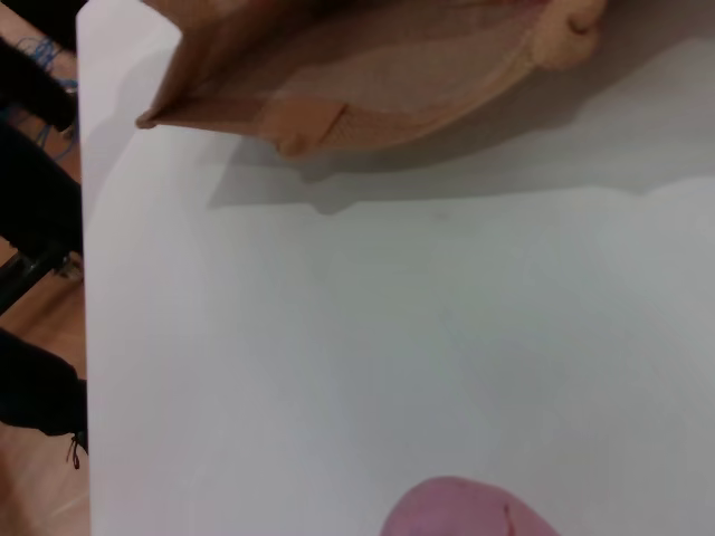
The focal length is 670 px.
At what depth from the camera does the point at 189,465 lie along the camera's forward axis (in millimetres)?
304

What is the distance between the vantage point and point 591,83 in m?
0.332

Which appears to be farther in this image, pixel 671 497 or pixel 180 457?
pixel 180 457

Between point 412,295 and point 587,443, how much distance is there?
10.2 centimetres

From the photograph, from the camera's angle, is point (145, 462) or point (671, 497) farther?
point (145, 462)

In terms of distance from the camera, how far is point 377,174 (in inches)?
14.39

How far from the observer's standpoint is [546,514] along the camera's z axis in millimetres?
222

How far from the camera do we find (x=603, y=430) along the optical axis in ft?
0.754

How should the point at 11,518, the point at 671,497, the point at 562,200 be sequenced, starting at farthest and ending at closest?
the point at 11,518 > the point at 562,200 > the point at 671,497

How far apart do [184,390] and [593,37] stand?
240 millimetres

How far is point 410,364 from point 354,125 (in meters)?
0.130

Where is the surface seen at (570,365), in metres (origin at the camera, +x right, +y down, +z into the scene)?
(0.075, 0.035, 0.249)

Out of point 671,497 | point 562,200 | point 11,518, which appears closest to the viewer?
point 671,497

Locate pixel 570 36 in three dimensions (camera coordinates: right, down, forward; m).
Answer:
(0.074, -0.084, 0.246)

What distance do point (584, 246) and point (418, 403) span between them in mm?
94

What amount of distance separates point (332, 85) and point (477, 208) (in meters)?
0.114

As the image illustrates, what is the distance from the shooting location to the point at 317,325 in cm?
31.9

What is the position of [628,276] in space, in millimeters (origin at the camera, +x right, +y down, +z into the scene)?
(101, 3, 261)

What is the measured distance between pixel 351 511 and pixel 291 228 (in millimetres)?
167

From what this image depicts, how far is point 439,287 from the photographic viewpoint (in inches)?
11.79

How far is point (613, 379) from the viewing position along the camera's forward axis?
23.9 cm

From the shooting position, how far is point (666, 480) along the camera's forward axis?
0.698 feet

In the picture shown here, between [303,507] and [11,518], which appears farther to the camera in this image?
[11,518]
